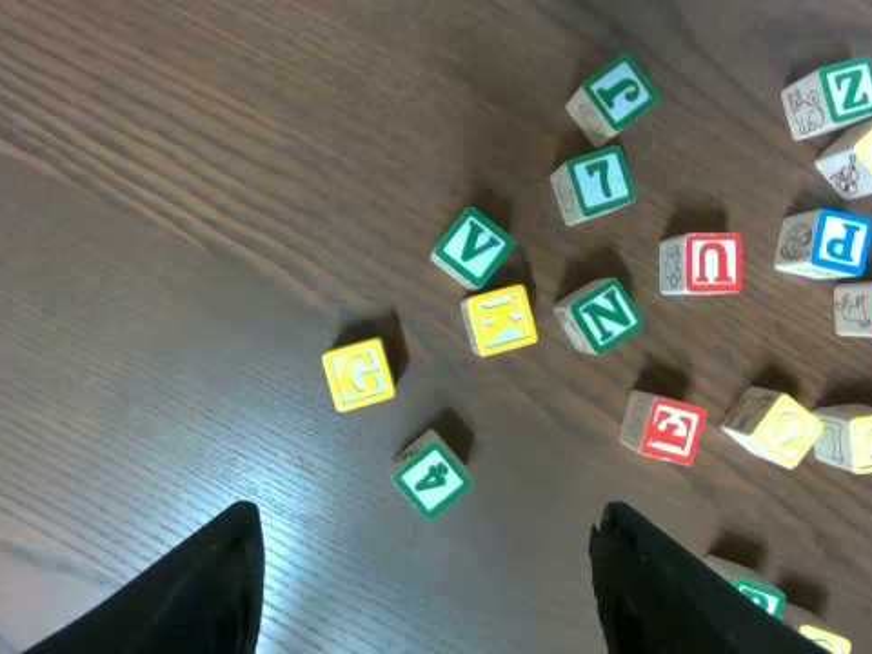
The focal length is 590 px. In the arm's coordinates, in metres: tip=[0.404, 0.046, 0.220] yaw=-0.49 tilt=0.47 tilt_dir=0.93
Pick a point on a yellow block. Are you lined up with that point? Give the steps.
Yellow block: at (356, 369)
Spot straight below the gripper: (390, 398)
Offset right in the image: about -0.016 m
Offset up in the image: about 0.014 m
Image right, in the arm's axes = (cos(yaw), sin(yaw)) = (cos(-0.49), sin(-0.49)) = (0.882, -0.471)
Image up, in the arm's axes = (-sin(yaw), cos(yaw)) = (0.471, 0.882)
Move = offset right * image right + offset up * image up = -0.016 * (0.882, -0.471) + 0.014 * (0.471, 0.882) = (-0.008, 0.020) m
New position = tip + move = (0.404, 0.046) + (-0.008, 0.020) = (0.396, 0.066) m
Distance to move = sqrt((-0.008)^2 + 0.020^2) = 0.022 m
Lined up (within 0.02 m)? 0.022 >= 0.02, so no
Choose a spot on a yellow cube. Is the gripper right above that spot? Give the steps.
Yellow cube: at (498, 315)
Spot straight below the gripper: (390, 398)
Offset right in the image: about 0.053 m
Offset up in the image: about 0.042 m
Image right, in the arm's axes = (cos(yaw), sin(yaw)) = (cos(-0.49), sin(-0.49)) = (0.882, -0.471)
Image up, in the arm's axes = (-sin(yaw), cos(yaw)) = (0.471, 0.882)
Move = offset right * image right + offset up * image up = 0.053 * (0.882, -0.471) + 0.042 * (0.471, 0.882) = (0.067, 0.012) m
New position = tip + move = (0.404, 0.046) + (0.067, 0.012) = (0.471, 0.058) m
Distance to move = sqrt(0.067^2 + 0.012^2) = 0.068 m
Lined up (within 0.02 m)? 0.068 >= 0.02, so no
